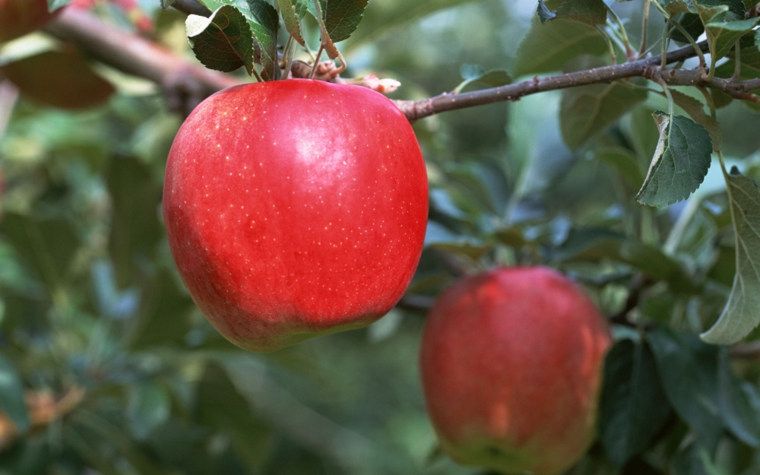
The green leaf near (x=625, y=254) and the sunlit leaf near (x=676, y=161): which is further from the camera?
It's the green leaf.
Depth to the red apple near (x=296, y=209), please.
It's 31.4 cm away.
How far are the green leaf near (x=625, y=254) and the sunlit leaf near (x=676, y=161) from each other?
I'd say 15.4 cm.
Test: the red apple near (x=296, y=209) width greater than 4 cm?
Yes.
